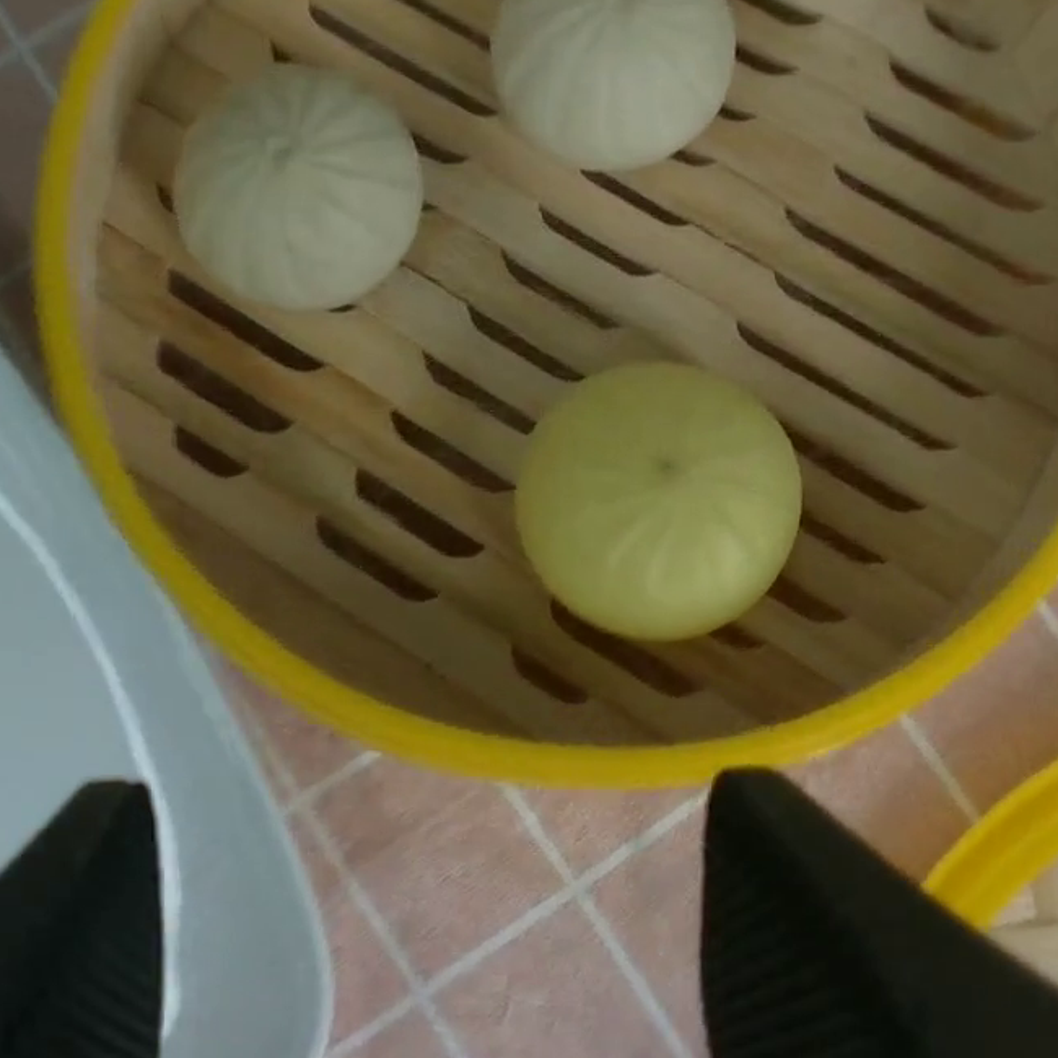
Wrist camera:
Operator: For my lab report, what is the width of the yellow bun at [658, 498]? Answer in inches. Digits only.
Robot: 2.1
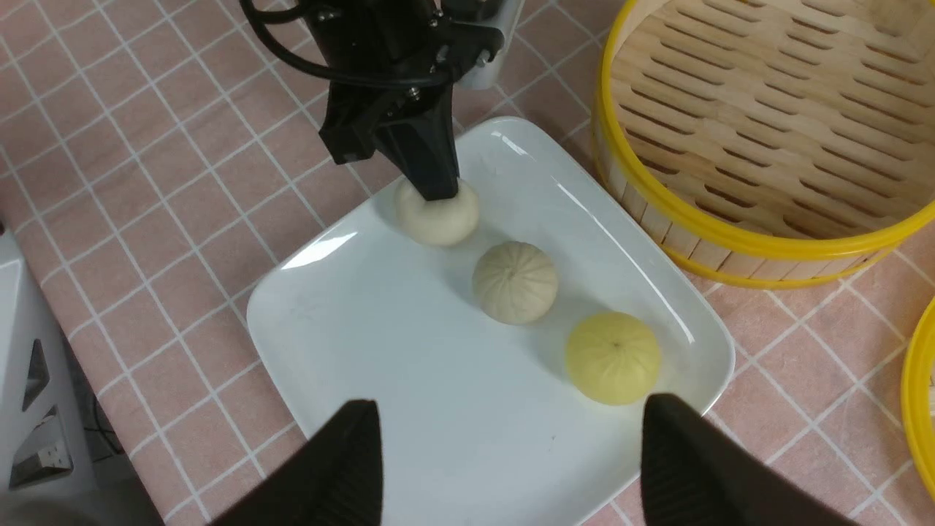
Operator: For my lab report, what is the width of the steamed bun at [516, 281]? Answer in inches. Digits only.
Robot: 2.1
